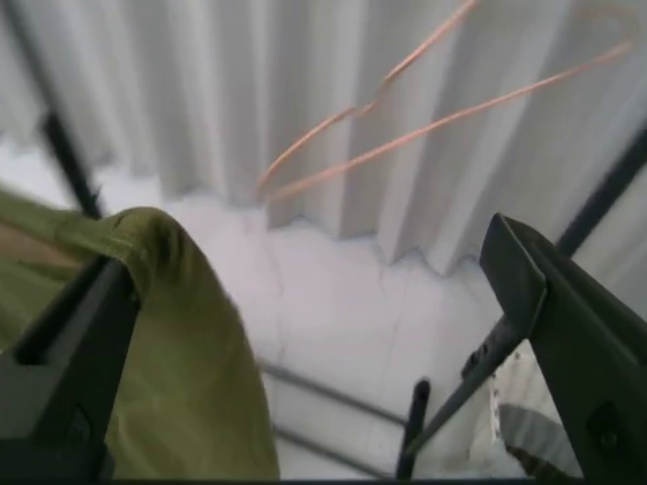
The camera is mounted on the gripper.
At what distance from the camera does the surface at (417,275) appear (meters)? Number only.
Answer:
1.44
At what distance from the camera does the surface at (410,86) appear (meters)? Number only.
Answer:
1.07
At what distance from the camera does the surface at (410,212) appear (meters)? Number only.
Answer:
1.32
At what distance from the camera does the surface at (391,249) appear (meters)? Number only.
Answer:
1.42
